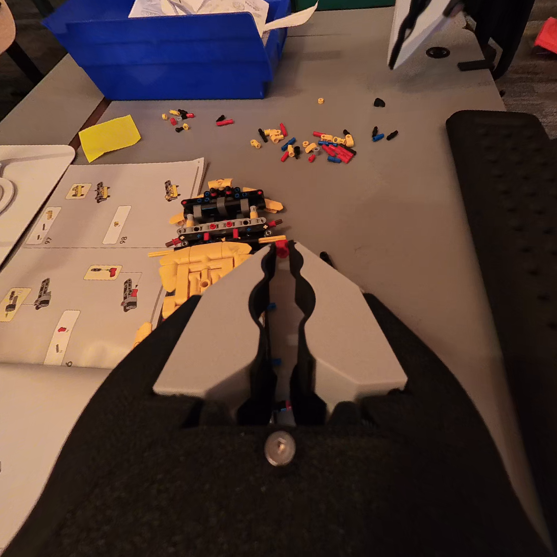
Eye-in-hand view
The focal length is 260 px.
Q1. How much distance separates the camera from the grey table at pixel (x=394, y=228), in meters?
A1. 0.258 m

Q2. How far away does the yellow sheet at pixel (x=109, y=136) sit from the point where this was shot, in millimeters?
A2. 374 mm

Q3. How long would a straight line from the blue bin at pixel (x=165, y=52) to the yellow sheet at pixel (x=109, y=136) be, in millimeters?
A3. 139 mm

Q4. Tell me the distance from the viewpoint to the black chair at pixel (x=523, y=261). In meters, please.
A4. 0.205 m

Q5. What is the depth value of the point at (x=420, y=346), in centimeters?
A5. 7.5 cm

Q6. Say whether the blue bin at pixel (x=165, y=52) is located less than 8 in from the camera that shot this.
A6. no

